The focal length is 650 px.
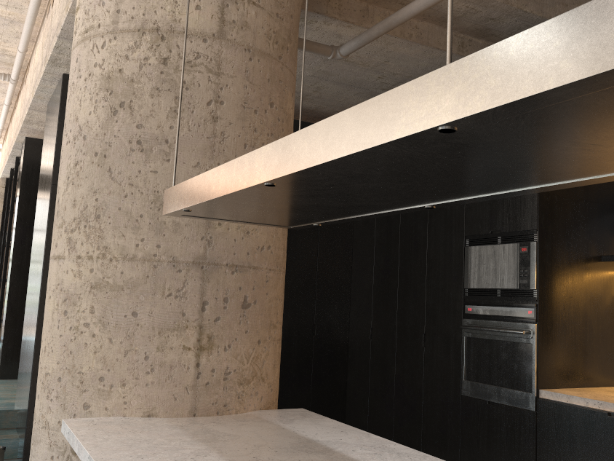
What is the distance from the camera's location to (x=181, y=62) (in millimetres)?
2668

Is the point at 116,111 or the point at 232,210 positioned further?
the point at 116,111

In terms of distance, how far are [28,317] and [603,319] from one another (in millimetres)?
4340

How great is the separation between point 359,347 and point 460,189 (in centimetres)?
437

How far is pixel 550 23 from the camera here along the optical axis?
2.58 ft

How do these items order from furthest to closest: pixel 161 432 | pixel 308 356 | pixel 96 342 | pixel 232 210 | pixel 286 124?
pixel 308 356 > pixel 286 124 > pixel 96 342 > pixel 161 432 > pixel 232 210

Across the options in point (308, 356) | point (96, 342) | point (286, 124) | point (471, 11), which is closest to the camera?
point (96, 342)

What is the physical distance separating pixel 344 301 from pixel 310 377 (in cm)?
74

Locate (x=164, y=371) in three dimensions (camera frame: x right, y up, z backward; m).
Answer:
(-0.55, -0.55, -2.54)

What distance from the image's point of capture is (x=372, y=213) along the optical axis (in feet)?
6.53

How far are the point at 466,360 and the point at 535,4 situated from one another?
2426 millimetres

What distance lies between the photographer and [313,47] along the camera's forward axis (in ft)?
12.9

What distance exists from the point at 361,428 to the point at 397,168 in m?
4.64

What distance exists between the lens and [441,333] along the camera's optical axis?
15.6 feet

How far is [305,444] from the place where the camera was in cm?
217

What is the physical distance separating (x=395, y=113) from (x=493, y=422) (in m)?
3.62

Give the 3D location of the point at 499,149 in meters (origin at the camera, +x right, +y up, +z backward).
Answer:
(0.33, 0.14, -1.10)

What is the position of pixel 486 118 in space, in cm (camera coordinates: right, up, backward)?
(26, 16, -91)

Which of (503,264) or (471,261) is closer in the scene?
(503,264)

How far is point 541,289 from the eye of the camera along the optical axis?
4.01 m

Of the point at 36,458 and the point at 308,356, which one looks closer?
the point at 36,458

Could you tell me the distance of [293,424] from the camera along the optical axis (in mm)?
2512

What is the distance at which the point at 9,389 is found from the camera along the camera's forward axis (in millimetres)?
6207
